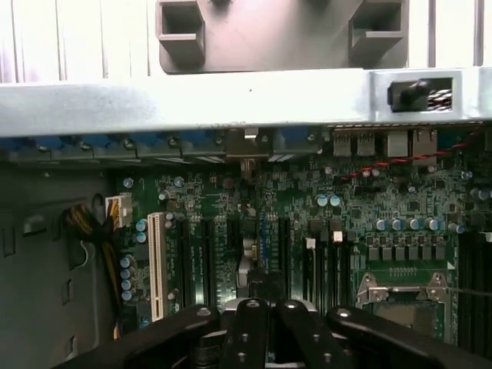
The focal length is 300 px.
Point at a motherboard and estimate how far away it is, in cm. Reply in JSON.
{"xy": [349, 226], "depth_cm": 24.2}
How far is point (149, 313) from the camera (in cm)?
24.6
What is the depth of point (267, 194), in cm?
24.4
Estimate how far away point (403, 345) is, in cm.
8.1
